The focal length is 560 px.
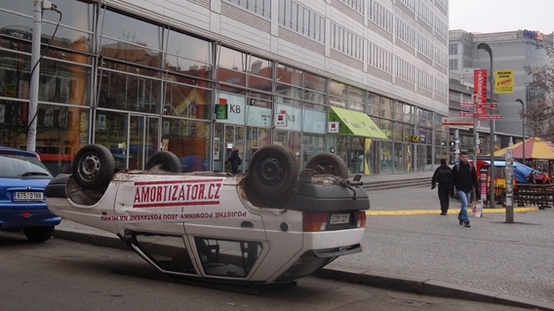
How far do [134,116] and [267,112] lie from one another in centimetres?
945

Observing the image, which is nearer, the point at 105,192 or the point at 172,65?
the point at 105,192

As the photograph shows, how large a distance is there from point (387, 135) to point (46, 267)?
129ft

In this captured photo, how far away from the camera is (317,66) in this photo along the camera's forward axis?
34.0 meters

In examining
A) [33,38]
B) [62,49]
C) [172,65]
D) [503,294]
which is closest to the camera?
[503,294]

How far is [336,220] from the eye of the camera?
6349mm

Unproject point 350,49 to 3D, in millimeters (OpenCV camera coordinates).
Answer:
(5072, -7321, 38682)

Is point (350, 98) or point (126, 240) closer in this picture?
point (126, 240)

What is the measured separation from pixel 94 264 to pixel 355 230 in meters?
4.00

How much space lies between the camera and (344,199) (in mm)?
6345

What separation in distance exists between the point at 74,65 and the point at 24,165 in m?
10.2

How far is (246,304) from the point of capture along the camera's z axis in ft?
20.4

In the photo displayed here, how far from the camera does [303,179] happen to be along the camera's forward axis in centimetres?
617

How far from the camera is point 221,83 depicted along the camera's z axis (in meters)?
26.0

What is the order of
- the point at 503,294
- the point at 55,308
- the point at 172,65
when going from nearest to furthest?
the point at 55,308 < the point at 503,294 < the point at 172,65

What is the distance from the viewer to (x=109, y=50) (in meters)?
20.5

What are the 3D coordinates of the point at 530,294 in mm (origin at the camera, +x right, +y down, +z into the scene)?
(3075, 1695, 6804)

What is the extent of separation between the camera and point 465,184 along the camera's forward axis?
1448 centimetres

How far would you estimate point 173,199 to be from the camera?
6.78 metres

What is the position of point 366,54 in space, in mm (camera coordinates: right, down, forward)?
(6544, -7436, 41170)

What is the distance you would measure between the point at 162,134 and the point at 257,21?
8.80 metres

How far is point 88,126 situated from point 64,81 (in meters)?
1.71
